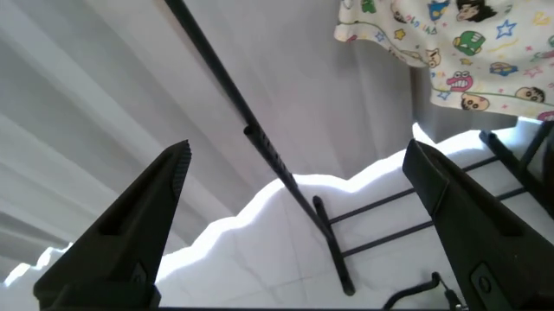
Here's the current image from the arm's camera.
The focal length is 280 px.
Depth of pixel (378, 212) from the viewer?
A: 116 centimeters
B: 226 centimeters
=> A
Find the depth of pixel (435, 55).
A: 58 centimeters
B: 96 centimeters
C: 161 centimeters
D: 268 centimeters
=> A
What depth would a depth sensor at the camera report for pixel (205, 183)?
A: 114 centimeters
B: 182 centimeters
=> A
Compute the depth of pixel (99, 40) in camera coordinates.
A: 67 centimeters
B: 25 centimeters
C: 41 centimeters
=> A
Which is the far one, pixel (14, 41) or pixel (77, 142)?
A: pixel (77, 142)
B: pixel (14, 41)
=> A
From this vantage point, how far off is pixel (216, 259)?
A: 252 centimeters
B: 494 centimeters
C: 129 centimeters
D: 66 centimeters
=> C
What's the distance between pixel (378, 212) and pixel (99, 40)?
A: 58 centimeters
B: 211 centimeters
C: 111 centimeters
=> C
